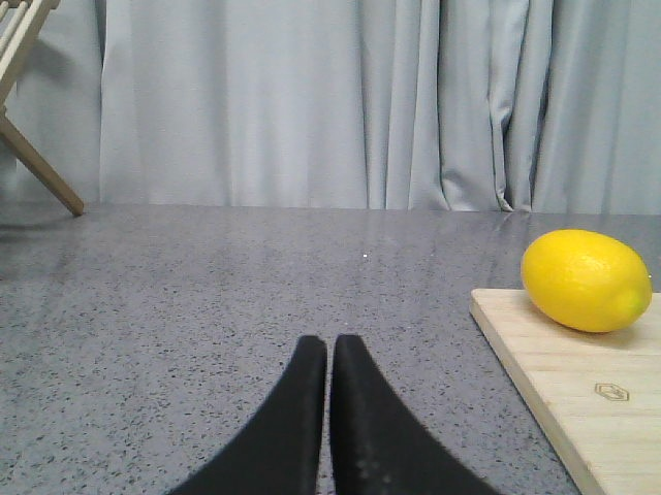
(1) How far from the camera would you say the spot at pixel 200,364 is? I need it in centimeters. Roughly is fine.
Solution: 32 cm
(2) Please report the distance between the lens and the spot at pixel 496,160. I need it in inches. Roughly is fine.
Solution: 27 in
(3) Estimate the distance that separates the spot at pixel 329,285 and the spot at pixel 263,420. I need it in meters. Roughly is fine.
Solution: 0.38 m
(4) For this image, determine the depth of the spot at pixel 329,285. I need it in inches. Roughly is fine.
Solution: 18 in
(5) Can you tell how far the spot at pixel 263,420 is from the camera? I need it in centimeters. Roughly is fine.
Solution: 8 cm
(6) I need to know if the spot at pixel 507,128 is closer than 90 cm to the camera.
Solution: Yes
